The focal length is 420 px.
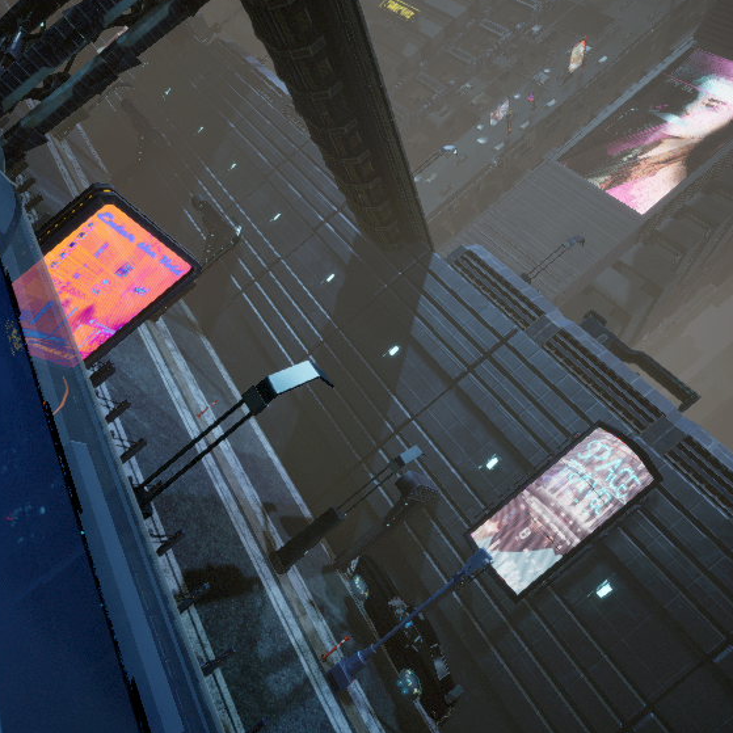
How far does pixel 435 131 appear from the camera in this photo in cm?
4119

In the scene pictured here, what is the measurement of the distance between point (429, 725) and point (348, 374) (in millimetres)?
13260

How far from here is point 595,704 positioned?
12.7m

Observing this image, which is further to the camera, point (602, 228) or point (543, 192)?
point (543, 192)

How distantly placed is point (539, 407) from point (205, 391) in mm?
13793

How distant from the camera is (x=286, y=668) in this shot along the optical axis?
33.4ft

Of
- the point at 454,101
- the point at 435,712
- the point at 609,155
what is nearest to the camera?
the point at 435,712

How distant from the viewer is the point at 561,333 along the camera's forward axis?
17.6 m

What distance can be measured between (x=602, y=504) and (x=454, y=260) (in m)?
12.4

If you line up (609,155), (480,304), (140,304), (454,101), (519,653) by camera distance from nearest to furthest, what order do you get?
(140,304)
(519,653)
(480,304)
(454,101)
(609,155)

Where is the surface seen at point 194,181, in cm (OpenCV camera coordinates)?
(-1126, -1222, 2844)

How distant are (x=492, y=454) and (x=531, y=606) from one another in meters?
5.39

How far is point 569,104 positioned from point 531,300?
97.9 feet

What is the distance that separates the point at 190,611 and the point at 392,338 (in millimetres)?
13486

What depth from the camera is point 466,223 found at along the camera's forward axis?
1460 inches

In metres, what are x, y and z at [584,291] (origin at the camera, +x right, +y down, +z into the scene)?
(17.09, -5.83, 31.97)

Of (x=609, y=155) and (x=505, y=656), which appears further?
(x=609, y=155)

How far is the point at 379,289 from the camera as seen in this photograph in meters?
20.7

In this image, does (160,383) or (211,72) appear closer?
(160,383)

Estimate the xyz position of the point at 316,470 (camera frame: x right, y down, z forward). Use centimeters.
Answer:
(-216, 462, 1879)

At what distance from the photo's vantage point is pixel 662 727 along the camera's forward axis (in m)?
12.1

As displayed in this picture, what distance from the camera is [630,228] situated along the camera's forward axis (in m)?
28.9

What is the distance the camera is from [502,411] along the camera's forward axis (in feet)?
54.9
